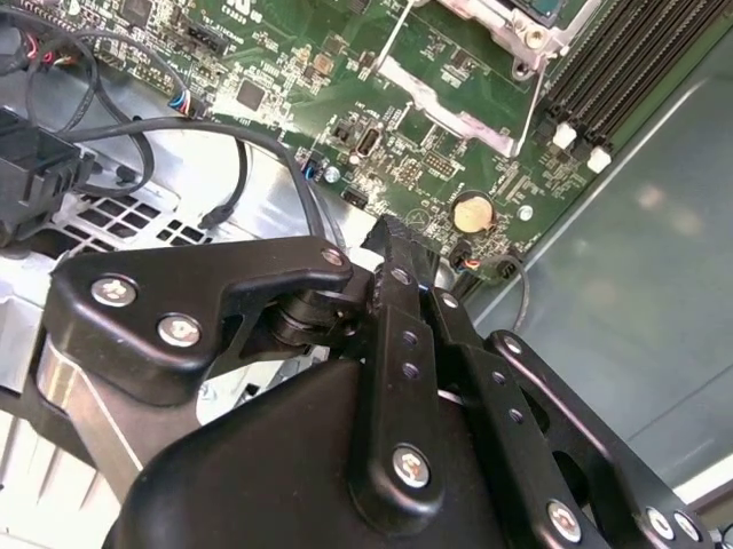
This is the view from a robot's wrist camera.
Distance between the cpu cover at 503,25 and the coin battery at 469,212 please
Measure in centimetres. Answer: about 8 centimetres
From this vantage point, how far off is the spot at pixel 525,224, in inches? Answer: about 9 inches
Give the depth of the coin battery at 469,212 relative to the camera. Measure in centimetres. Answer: about 23 centimetres
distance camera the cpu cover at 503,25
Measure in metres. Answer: about 0.19 metres
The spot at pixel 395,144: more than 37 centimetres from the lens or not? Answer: no
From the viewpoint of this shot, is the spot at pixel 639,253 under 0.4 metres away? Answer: yes
